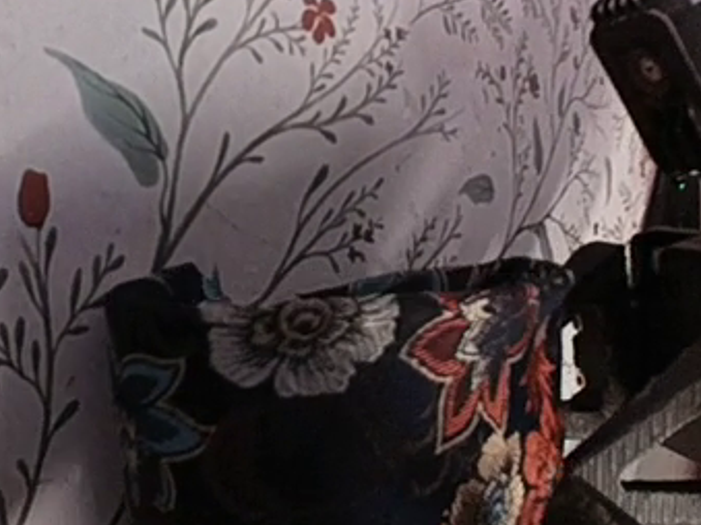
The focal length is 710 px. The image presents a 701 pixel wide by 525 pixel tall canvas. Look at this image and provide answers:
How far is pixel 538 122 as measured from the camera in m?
0.286

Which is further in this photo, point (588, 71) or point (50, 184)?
point (588, 71)

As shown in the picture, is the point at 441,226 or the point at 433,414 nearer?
the point at 433,414

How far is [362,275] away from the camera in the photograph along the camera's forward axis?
18.4cm

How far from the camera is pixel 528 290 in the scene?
120mm

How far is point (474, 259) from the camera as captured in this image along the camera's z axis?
0.776 ft

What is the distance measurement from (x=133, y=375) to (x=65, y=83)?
52 millimetres

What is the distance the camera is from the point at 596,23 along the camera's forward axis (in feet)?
0.603

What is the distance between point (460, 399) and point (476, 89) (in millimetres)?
157

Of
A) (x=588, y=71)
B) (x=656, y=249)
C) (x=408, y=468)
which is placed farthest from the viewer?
(x=588, y=71)

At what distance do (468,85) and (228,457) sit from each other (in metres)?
0.172

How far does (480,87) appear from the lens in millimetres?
241

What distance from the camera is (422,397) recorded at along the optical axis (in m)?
0.101

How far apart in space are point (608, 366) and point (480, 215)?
0.067 metres

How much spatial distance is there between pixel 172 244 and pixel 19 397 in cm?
4.2

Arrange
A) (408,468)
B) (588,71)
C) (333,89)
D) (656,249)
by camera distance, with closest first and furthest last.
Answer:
(408,468), (333,89), (656,249), (588,71)

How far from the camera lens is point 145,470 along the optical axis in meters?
0.100

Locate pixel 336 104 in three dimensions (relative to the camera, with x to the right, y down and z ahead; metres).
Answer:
(-0.003, -0.040, 0.174)

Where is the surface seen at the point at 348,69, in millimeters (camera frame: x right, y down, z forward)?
(0, -50, 178)

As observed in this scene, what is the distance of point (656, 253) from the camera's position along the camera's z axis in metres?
0.213

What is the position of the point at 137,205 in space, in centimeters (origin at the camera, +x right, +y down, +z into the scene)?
(-3.9, -1.0, 12.6)

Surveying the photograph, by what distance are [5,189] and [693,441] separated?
0.643 feet

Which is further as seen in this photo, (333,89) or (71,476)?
(333,89)
